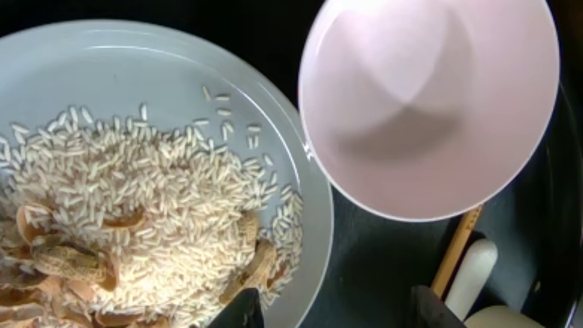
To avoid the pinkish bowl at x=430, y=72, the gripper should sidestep left.
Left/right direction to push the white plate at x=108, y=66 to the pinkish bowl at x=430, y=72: right.
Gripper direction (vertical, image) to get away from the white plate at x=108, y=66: down.
